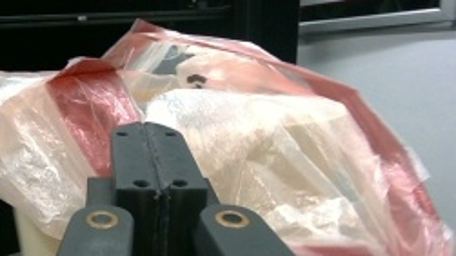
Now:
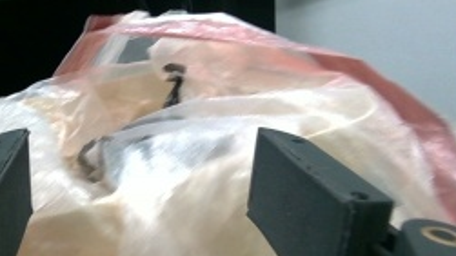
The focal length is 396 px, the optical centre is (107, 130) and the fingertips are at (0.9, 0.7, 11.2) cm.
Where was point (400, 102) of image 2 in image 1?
[377, 132]
